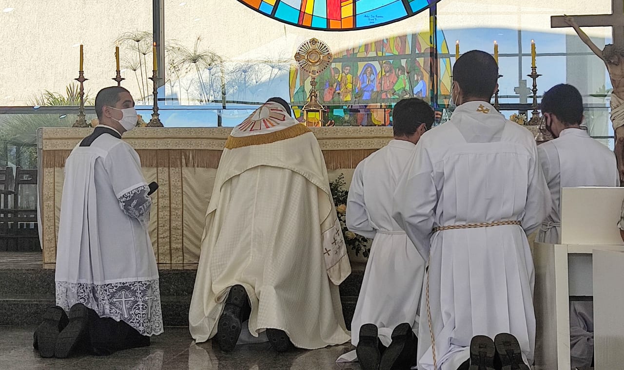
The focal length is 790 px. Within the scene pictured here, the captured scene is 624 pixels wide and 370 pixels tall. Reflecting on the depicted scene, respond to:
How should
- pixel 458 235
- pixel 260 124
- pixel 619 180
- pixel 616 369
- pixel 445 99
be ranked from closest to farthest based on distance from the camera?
pixel 616 369, pixel 458 235, pixel 619 180, pixel 260 124, pixel 445 99

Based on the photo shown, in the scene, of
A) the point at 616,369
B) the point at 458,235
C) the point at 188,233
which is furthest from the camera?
the point at 188,233

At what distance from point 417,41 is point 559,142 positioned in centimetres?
435

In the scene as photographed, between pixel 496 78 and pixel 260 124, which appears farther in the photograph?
pixel 260 124

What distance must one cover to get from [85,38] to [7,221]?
2440 millimetres

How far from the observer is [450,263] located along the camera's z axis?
369cm

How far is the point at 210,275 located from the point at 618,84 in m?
2.75

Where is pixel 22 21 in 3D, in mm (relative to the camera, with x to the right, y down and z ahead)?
(-3643, -2065, 9961)

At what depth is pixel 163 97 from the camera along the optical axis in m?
8.81

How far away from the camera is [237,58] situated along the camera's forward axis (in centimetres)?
918

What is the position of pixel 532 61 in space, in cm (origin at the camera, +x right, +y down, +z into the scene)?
(187, -105, 671)

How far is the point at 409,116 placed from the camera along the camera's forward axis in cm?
457

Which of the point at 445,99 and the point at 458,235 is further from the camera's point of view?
the point at 445,99

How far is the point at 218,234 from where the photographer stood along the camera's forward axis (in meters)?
5.36

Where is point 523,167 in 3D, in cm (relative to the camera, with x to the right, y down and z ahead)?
(97, -8, 362)

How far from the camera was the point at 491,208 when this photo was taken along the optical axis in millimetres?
3621

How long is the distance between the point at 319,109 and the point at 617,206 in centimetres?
431

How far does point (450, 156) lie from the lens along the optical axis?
3.59 metres

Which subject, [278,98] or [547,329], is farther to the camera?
[278,98]

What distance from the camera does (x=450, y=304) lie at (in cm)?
370

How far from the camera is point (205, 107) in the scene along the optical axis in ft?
28.3

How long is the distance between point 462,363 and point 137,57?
22.5 ft

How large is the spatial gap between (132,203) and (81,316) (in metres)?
0.74
